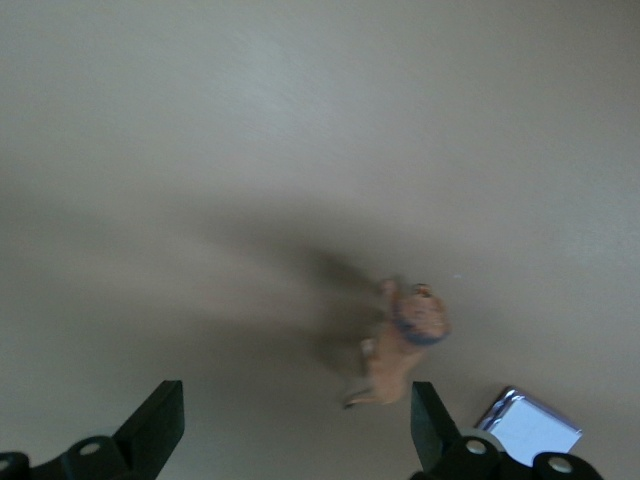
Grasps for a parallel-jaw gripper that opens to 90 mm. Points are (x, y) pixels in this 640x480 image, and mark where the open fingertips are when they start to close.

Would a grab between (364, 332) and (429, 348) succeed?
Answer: Yes

